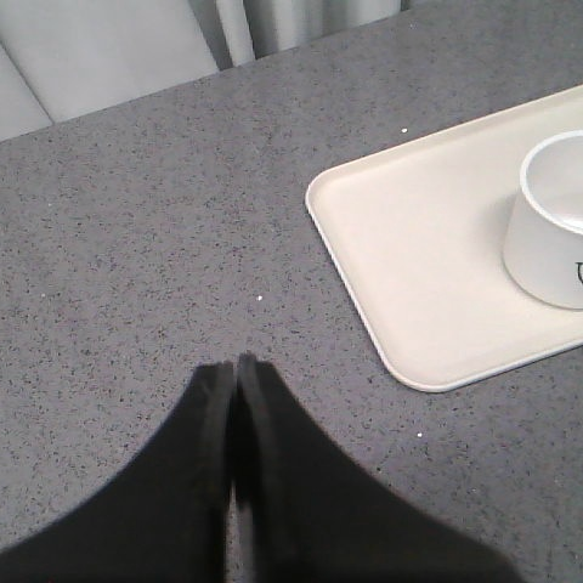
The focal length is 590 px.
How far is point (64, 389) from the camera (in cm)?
45.7
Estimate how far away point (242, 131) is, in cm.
59.2
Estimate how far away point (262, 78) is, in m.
0.64
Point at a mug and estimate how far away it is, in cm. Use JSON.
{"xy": [564, 237], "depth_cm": 36.1}
